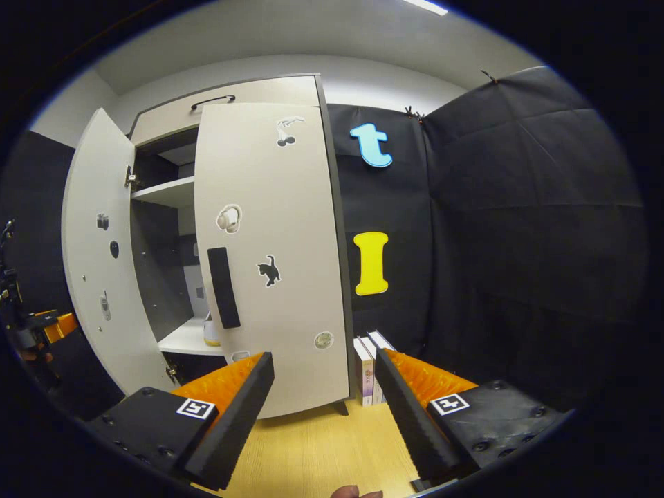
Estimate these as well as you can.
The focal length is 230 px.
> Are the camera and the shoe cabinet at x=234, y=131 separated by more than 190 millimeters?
yes
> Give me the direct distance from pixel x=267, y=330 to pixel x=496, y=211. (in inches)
34.4 inches
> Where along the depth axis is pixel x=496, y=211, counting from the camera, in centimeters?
66.5 centimeters
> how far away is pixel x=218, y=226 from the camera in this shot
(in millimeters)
334 millimeters
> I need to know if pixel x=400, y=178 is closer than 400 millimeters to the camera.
no
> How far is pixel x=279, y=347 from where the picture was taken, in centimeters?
39.0 centimeters
